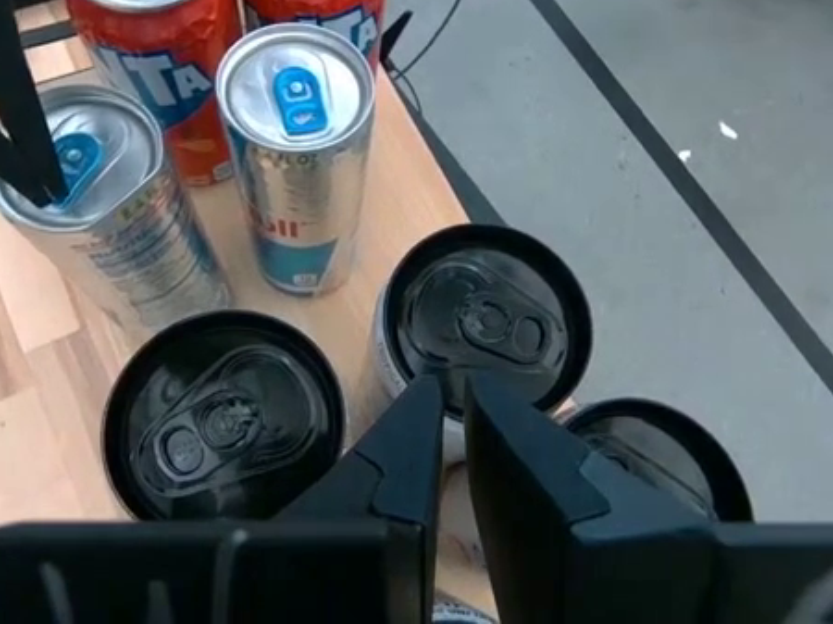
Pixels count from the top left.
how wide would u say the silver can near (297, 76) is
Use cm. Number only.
4.7

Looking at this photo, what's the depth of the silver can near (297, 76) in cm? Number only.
20.1

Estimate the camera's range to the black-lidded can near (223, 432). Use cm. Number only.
13.8

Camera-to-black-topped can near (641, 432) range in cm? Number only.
15.2

